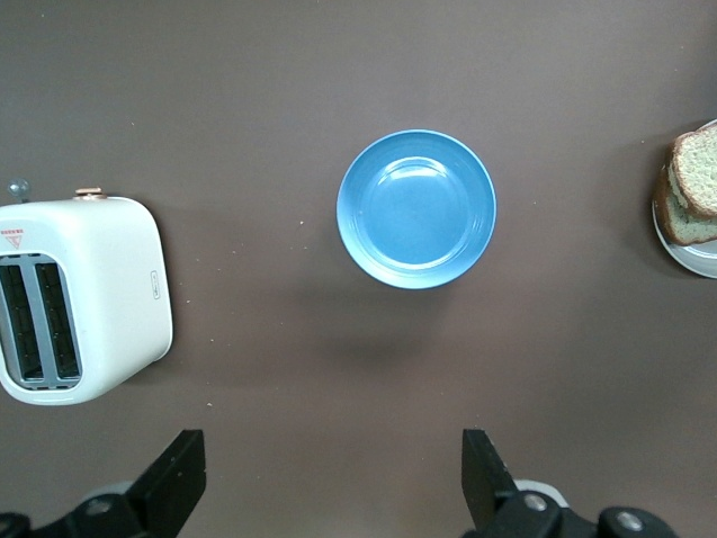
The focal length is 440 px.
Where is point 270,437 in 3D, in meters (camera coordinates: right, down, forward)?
(-0.130, 0.250, 0.645)

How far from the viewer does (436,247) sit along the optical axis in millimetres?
567

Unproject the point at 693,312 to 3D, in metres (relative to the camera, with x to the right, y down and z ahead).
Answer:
(0.441, 0.057, 0.562)

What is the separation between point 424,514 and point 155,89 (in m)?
0.71

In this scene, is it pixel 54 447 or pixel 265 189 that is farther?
pixel 54 447

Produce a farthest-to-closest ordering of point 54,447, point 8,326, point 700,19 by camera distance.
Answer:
1. point 54,447
2. point 700,19
3. point 8,326

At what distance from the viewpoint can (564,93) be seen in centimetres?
53.0

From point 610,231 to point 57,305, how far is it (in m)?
0.67

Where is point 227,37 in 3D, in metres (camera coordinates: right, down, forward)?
(-0.165, -0.292, 0.552)

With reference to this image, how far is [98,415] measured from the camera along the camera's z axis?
66.1cm

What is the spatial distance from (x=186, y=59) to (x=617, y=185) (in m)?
0.57

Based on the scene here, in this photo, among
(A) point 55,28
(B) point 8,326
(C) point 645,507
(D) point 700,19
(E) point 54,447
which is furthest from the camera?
(E) point 54,447

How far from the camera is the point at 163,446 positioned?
663 millimetres

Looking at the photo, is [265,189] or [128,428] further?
[128,428]

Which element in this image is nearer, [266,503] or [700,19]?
[700,19]

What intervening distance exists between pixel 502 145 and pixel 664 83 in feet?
0.66

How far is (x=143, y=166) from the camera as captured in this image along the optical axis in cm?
58.9

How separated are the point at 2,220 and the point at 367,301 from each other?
0.41m

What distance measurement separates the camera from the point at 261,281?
0.60 meters

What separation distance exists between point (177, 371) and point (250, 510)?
247 millimetres

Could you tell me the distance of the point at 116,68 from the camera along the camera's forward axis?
0.57 m

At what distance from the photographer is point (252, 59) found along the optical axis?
1.816 ft

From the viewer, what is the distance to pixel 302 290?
0.60 metres
